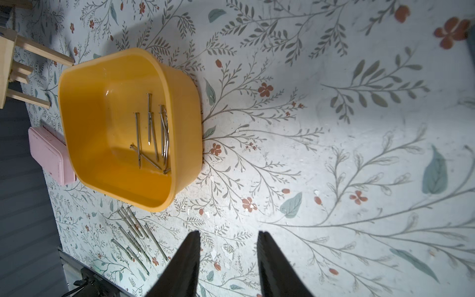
lateral delta fingertips to the stored nails @ (152, 135)
In millimeters, please. Digits only. Use signs: + is right. Answer: -129
what's the forward distance to the stored nails @ (152, 135) from the fingertips along the approach axis
In millimeters, please. Digits only. Answer: 185
